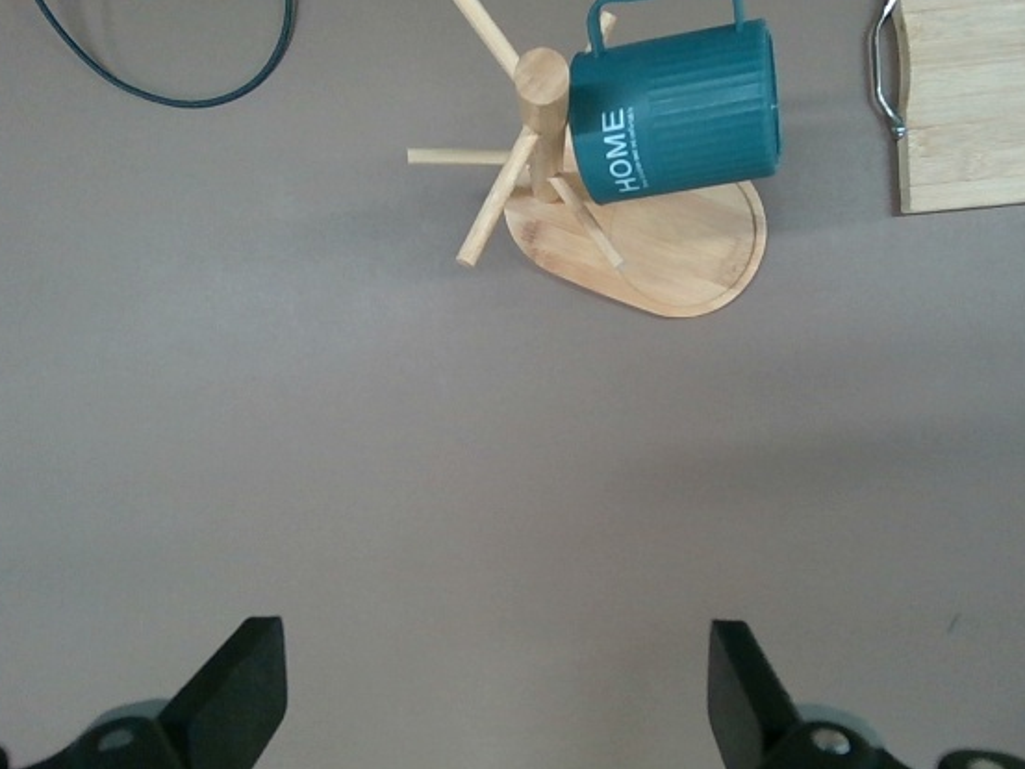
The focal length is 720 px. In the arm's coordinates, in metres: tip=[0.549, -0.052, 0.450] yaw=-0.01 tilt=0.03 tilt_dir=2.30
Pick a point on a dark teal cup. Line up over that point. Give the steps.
Dark teal cup: at (673, 113)
Where the gripper would land: (541, 429)
Error right in the picture ≈ 0.073 m
Error up in the picture ≈ 0.183 m
Picture right, in the arm's axes = (cos(yaw), sin(yaw)) = (cos(-0.01), sin(-0.01)) = (1.000, -0.010)
Picture up, in the arm's axes = (-sin(yaw), cos(yaw)) = (0.010, 1.000)
Move = error right * picture right + error up * picture up = 0.073 * (1.000, -0.010) + 0.183 * (0.010, 1.000) = (0.075, 0.182) m
New position = tip + move = (0.549, -0.052) + (0.075, 0.182) = (0.624, 0.130) m
Distance to move = sqrt(0.075^2 + 0.182^2) = 0.197 m
Lined up already (within 0.02 m)? 0.197 >= 0.02, so no
